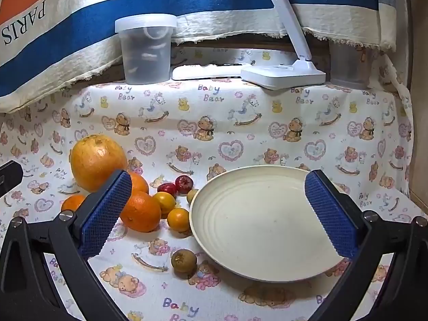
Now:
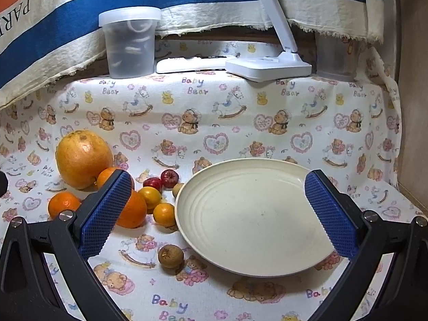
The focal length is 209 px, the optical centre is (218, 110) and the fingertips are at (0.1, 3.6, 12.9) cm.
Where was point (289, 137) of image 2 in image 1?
[303, 144]
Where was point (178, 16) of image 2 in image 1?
[193, 24]
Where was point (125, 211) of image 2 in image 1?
[139, 215]
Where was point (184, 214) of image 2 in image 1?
[198, 219]
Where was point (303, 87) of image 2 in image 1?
[317, 95]
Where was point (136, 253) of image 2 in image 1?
[149, 257]
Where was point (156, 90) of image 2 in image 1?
[172, 97]
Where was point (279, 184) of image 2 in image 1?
[292, 191]
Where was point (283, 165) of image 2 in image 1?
[296, 172]
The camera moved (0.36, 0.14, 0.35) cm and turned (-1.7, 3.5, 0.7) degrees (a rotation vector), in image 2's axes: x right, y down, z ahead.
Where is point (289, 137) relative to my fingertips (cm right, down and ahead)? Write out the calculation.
Match in image 1: (303, 144)
Lens distortion: small
With the camera's turn undone = (303, 144) rotated by (1.7, -3.5, -0.7) degrees = (288, 136)
Parallax in x = 288 - 289 = -1 px, too small to triangulate
Depth by eye: about 30.4 cm
Right of the camera: about 10.7 cm
Down from the camera: about 4.1 cm
From the fingertips = (right, down, depth) - fingertips = (10.7, 4.1, 30.4) - (0.1, 3.6, 12.9) = (10.6, 0.5, 17.5) cm
Would the fingertips close on that exact spot? no
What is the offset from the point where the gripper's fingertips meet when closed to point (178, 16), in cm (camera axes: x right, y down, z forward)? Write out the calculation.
Match in image 1: (193, 24)
Lens distortion: too large to triangulate
Depth by eye: about 30.1 cm
Right of the camera: about -6.4 cm
Down from the camera: about -14.7 cm
From the fingertips = (right, down, depth) - fingertips = (-6.4, -14.7, 30.1) - (0.1, 3.6, 12.9) = (-6.5, -18.3, 17.2) cm
Would the fingertips close on that exact spot? no
